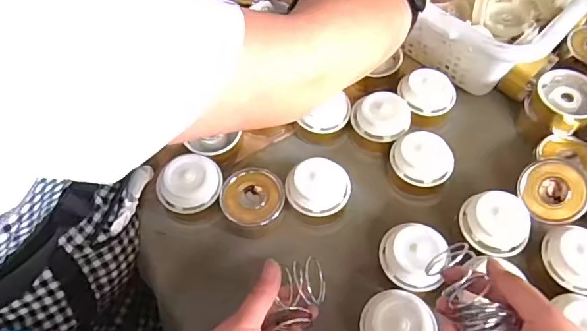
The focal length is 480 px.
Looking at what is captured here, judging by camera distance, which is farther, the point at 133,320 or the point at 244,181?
the point at 133,320

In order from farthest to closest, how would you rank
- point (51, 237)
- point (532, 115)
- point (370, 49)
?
point (532, 115) → point (51, 237) → point (370, 49)

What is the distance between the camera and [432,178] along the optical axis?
50.2cm

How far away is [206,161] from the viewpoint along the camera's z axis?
0.506 meters

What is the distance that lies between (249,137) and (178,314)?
0.702ft

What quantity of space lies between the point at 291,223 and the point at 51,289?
0.788 feet

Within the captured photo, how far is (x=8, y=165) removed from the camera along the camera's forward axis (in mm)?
459

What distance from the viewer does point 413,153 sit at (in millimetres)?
507

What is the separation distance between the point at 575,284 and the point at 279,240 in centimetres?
28.9

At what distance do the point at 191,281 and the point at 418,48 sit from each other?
0.396m

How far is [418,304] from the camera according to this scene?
42.0 centimetres

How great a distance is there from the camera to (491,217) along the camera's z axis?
467mm

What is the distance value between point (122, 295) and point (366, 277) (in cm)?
27.2

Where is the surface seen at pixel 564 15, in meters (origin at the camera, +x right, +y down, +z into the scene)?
(0.292, -0.161, 0.502)

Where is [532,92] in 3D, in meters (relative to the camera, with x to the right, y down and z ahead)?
(0.281, -0.086, 0.550)

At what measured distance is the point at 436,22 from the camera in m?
0.504

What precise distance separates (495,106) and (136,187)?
443 mm

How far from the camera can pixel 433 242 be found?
0.452 metres

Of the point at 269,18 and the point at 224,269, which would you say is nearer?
the point at 269,18

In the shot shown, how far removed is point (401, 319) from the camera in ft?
1.350

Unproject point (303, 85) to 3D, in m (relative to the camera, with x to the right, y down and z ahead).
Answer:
(0.007, -0.056, 0.331)

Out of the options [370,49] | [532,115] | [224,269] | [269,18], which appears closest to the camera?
[269,18]
